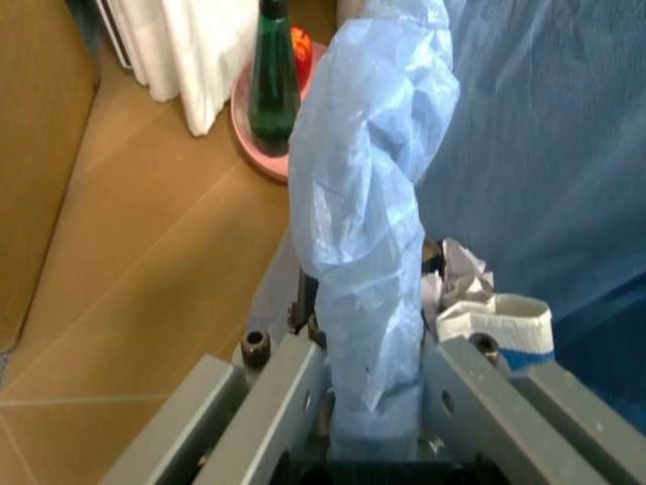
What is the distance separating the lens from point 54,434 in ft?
1.159

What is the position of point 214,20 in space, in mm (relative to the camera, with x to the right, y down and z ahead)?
(-140, -221, 434)

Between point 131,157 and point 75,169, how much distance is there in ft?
0.249

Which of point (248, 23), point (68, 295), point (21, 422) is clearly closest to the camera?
point (21, 422)

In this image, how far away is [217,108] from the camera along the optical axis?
0.501 metres

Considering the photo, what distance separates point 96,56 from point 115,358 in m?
0.387

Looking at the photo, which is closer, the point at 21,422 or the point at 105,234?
the point at 21,422

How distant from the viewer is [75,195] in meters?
0.451

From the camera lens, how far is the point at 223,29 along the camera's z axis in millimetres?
456

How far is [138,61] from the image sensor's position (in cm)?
48.8

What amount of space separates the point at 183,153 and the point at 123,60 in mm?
150

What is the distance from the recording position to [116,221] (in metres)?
0.444

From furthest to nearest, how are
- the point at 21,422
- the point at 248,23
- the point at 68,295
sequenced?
the point at 248,23 > the point at 68,295 > the point at 21,422

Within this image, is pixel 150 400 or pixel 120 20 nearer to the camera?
pixel 150 400

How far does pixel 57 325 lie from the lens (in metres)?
0.392

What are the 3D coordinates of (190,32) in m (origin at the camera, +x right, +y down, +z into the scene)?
(-0.162, -0.196, 0.407)

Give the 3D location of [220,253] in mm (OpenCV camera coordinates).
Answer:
(-134, 10, 444)

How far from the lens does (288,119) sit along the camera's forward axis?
1.517 ft

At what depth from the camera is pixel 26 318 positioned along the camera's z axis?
39.0cm

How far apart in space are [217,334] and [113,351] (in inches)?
4.77

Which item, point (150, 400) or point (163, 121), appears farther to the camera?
point (163, 121)

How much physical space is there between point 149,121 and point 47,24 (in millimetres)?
139

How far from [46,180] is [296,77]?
33.2cm
